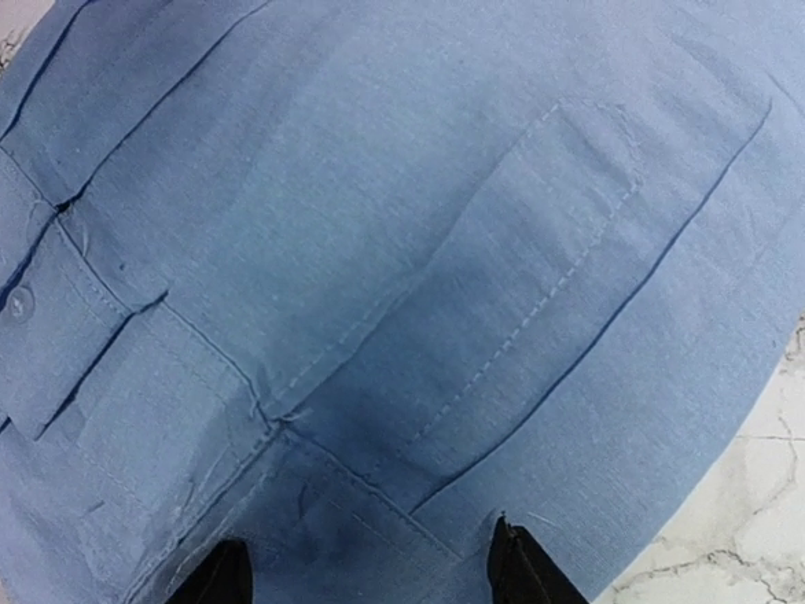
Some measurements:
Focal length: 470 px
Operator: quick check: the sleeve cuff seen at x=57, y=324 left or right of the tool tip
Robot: left
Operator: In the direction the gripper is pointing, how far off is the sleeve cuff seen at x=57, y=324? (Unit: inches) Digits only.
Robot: 1.9
